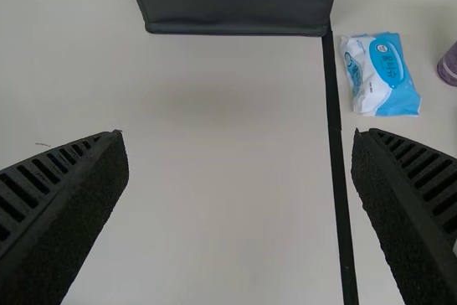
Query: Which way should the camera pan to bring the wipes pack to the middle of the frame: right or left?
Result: right
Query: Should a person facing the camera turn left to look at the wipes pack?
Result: yes
